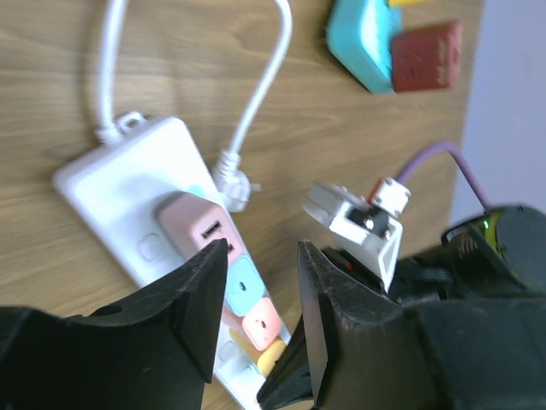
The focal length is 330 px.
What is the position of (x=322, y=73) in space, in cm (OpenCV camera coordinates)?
(4.7, -13.4, 32.9)

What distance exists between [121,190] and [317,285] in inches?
5.58

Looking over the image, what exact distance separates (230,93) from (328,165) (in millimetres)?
149

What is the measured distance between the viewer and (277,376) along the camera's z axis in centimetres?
25.7

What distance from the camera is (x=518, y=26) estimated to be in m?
0.580

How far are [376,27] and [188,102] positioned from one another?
0.618 feet

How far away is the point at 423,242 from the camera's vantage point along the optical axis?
2.078ft

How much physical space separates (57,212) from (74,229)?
0.57 inches

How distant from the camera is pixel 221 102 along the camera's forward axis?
0.840 feet

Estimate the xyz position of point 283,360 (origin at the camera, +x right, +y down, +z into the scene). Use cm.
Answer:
(0.6, 11.6, 25.6)

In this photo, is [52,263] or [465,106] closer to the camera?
[52,263]

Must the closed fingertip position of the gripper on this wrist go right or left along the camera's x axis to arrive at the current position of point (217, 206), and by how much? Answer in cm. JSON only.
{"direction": "left", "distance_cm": 2.6}

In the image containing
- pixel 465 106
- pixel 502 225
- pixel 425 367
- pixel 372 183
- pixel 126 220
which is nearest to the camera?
pixel 425 367

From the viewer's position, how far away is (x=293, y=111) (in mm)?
312

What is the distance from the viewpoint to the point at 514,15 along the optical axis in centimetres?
57.9

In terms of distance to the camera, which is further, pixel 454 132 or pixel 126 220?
pixel 454 132

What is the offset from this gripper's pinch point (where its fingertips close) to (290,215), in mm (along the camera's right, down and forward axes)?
(21, -10, 195)

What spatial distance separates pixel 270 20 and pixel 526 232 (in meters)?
0.246

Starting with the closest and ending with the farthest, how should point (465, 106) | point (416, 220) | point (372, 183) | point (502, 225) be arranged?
point (502, 225)
point (372, 183)
point (416, 220)
point (465, 106)

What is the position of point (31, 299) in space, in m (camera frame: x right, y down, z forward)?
(-0.145, 0.053, 0.196)

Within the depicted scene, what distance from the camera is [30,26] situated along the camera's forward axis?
0.168 m

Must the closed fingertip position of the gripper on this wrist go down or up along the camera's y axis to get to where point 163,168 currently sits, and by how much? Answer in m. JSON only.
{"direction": "up", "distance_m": 0.041}

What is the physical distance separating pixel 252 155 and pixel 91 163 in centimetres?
13.9

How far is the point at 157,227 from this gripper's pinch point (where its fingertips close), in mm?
91

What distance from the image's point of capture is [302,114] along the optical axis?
32.2 centimetres

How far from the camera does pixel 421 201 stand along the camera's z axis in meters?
0.582

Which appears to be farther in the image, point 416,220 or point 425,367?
point 416,220
